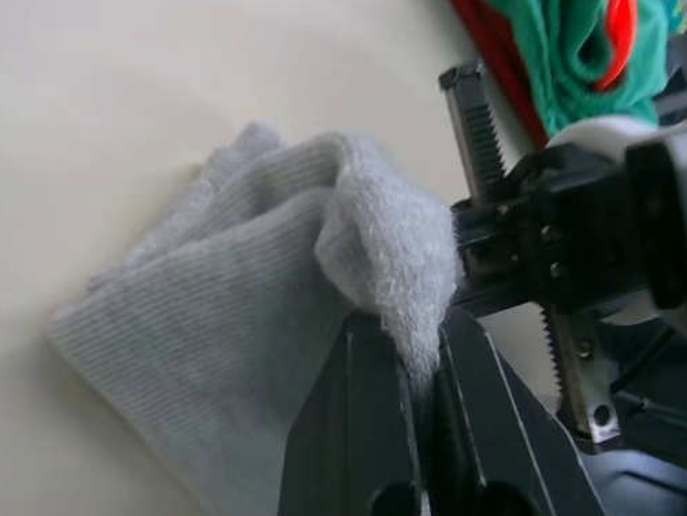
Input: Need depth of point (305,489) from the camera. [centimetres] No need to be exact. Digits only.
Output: 6
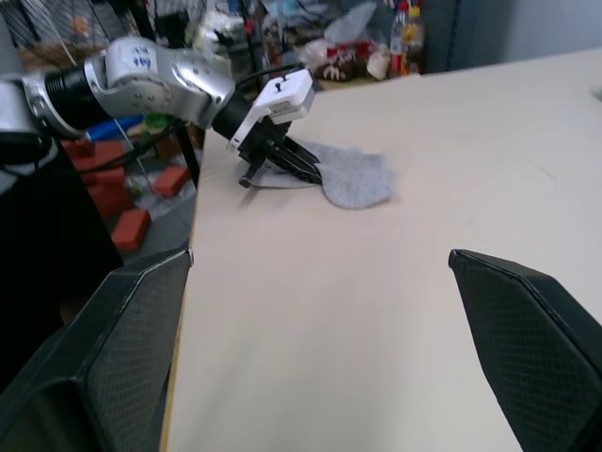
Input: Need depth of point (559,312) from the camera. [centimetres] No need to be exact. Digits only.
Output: 7
